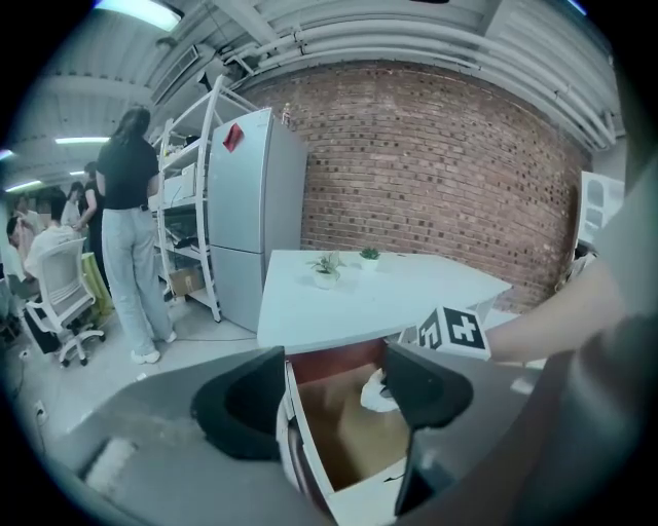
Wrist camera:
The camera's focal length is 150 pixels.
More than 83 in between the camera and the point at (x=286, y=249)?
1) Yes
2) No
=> 2
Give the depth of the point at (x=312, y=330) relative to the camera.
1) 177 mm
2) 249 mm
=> 2
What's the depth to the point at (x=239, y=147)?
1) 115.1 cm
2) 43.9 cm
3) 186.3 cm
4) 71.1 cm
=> 4
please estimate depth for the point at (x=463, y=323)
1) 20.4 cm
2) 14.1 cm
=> 2
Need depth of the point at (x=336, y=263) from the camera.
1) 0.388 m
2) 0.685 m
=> 1
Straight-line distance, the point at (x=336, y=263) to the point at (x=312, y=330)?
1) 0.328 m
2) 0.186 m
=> 2
